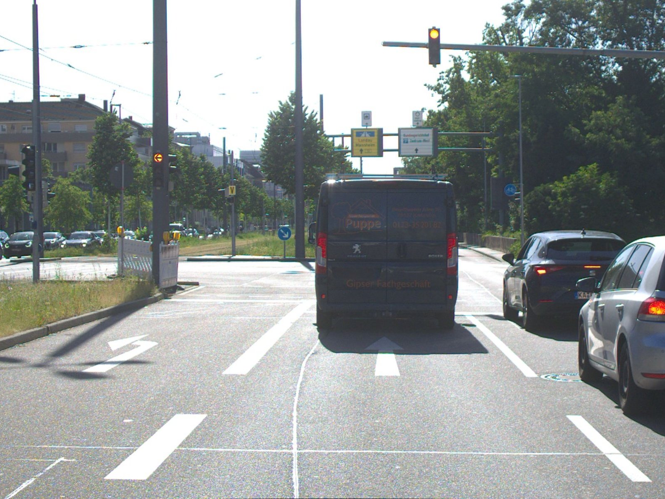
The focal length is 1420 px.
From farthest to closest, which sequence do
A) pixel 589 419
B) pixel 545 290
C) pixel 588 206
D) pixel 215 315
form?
pixel 588 206 > pixel 215 315 > pixel 545 290 > pixel 589 419

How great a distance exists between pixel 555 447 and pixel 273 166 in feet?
196

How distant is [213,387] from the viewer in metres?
13.4

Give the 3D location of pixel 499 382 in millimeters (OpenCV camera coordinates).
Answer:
(1655, 1308, 14101)

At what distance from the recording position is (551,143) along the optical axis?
73.6 m

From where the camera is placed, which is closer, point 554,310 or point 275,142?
point 554,310

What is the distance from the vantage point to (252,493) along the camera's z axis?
26.8 feet

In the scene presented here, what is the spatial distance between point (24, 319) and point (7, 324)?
1001mm

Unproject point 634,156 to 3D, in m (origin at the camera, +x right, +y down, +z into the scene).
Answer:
(14.66, -4.49, 69.17)

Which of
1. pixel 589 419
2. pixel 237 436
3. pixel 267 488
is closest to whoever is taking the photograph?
pixel 267 488

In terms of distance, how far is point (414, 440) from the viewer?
10236mm

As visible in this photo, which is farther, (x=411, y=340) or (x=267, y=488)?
(x=411, y=340)

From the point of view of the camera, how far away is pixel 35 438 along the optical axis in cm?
1023

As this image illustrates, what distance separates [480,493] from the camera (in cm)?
822

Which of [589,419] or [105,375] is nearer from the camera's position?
[589,419]

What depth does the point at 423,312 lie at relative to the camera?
65.5 ft

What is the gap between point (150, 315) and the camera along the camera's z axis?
23.6 metres

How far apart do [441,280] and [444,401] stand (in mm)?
7591

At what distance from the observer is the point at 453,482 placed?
8645 mm

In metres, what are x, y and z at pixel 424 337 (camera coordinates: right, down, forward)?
(1.26, 1.19, 19.47)

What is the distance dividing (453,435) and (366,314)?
10.5 meters

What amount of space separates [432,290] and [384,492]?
11864 mm

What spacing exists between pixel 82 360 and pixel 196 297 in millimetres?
13505
